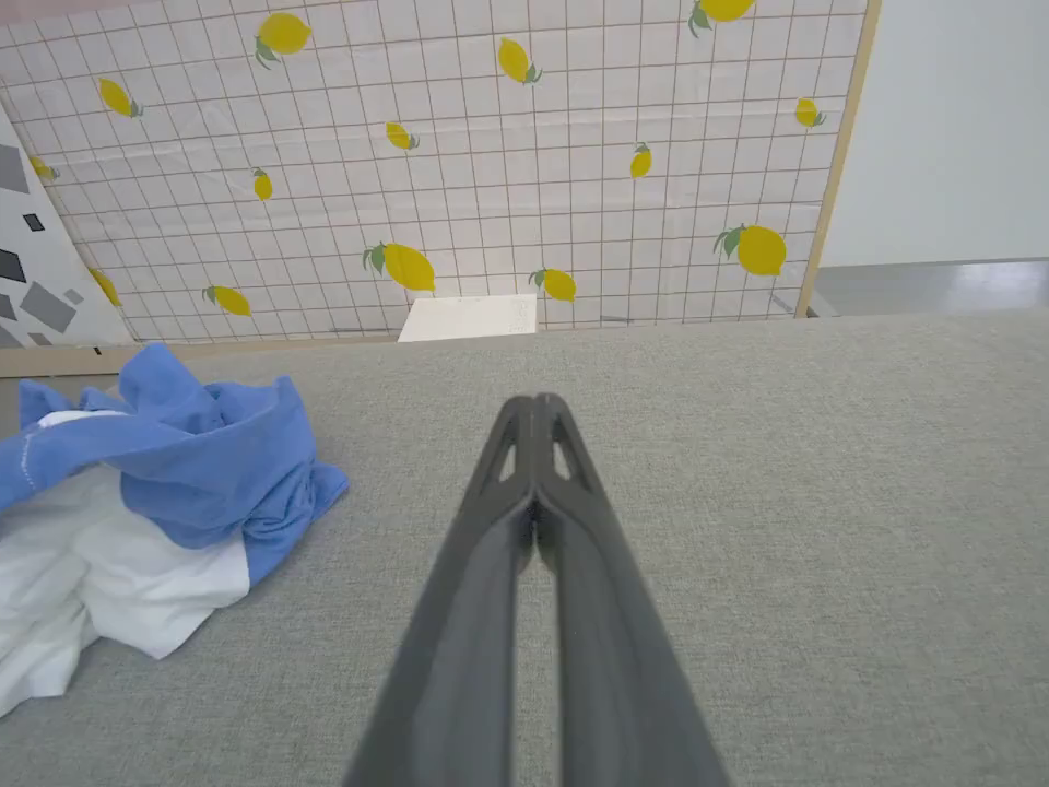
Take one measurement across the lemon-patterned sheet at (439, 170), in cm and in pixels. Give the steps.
Real span ~ 126.2 cm
Edge pixels: (33, 170), (828, 170)
Span in pixels = 828 - 33 = 795 px
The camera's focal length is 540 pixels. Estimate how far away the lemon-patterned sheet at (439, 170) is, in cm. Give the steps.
Depth = focal length * real span / span in pixels = 540 * 126.2 / 795 = 85.7 cm
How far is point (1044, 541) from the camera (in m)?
0.236
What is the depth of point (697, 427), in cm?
31.9
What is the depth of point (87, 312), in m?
1.014
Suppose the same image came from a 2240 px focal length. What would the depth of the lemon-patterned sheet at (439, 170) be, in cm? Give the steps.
Depth = focal length * real span / span in pixels = 2240 * 126.2 / 795 = 355.6 cm
